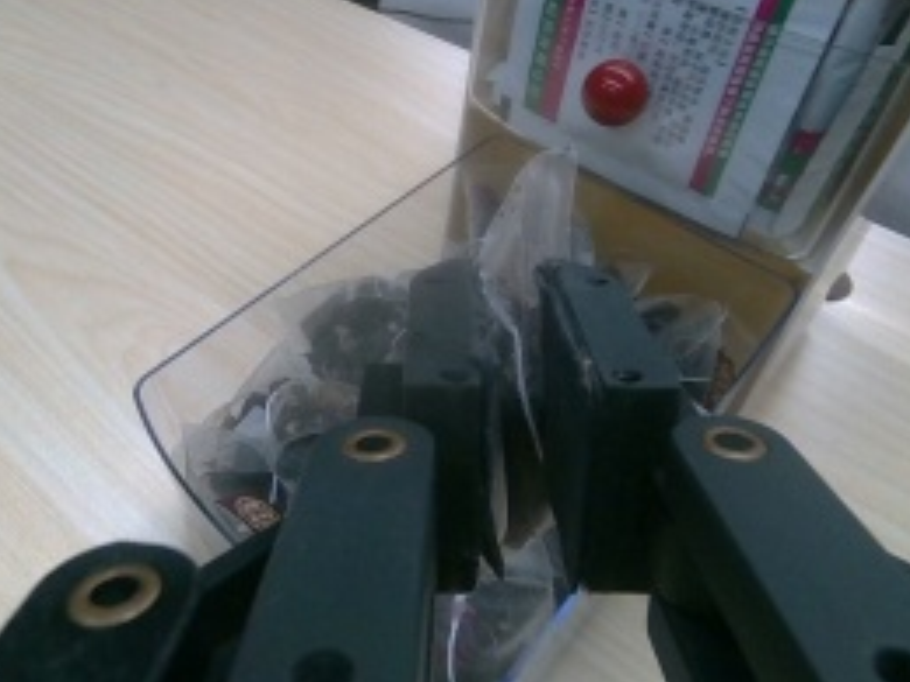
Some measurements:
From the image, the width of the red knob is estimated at 0.017 m.
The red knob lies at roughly 0.196 m from the camera.
